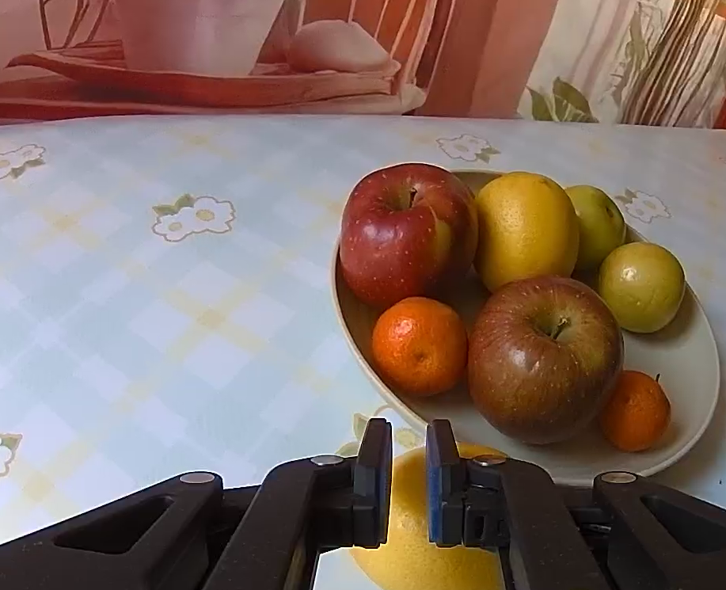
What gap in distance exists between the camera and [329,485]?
0.371ft

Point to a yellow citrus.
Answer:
(524, 230)

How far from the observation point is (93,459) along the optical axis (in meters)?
0.20

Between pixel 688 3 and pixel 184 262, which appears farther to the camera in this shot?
pixel 688 3

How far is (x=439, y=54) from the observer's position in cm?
51.4

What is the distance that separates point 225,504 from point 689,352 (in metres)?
0.26

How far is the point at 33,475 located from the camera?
193 millimetres

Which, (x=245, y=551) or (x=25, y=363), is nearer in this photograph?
(x=245, y=551)

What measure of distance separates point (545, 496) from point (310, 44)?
45.5cm

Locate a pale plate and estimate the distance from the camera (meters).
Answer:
[706,384], 0.252 meters

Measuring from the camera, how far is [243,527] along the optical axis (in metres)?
0.08

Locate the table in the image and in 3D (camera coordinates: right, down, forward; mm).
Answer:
(100, 313), at (-120, 8, 253)

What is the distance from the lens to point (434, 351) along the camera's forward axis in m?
0.23

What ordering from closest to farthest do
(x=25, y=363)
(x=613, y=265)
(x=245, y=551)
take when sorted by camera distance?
1. (x=245, y=551)
2. (x=25, y=363)
3. (x=613, y=265)

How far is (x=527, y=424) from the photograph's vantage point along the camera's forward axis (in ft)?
0.68

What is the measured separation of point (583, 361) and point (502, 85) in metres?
0.43

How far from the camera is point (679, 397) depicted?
0.843 feet

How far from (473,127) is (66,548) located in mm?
423

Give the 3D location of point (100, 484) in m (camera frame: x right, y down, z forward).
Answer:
(-0.099, 0.070, 0.198)

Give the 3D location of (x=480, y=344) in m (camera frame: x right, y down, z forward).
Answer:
(0.043, 0.018, 0.218)
